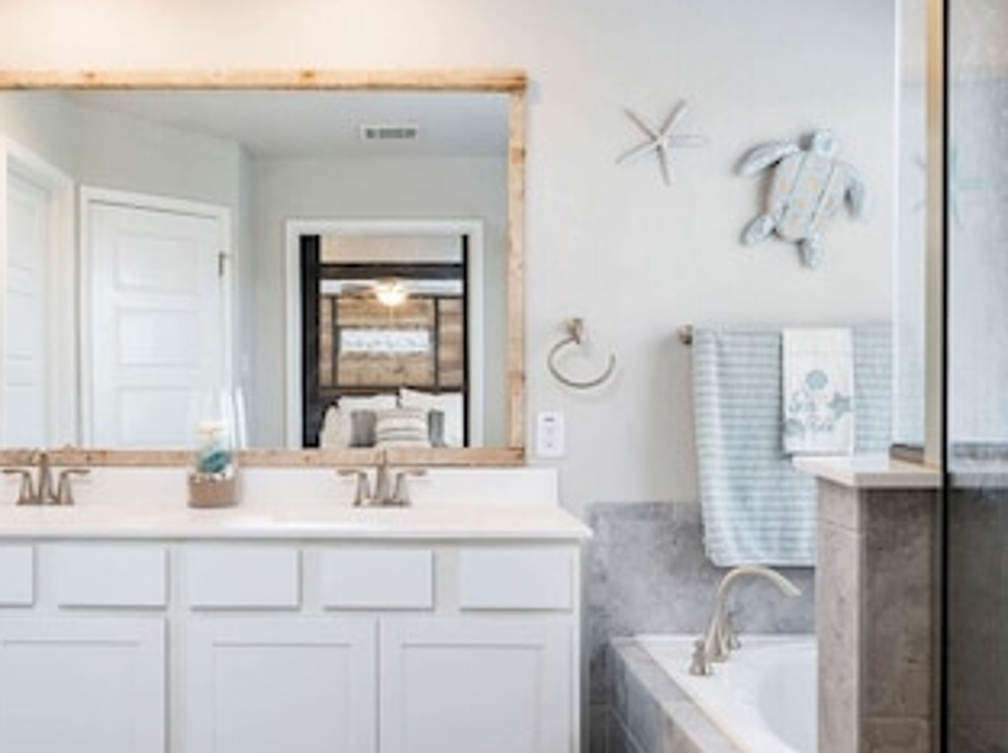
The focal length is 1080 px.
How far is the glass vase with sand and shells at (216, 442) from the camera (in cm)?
283.4
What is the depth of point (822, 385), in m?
2.783
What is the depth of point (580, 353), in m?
2.879
